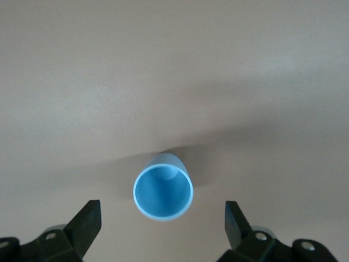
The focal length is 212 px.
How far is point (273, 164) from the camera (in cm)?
36.6
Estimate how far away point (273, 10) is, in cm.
32.4
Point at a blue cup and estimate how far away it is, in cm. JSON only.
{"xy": [163, 191], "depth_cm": 34.0}
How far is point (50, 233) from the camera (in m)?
0.105
